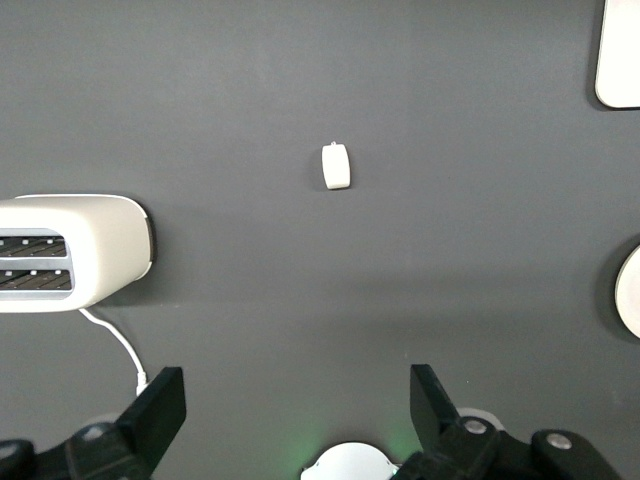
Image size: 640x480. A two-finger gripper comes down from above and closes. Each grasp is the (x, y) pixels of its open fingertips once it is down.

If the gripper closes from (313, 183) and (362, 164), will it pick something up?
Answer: Yes

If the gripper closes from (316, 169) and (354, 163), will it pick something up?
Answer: Yes

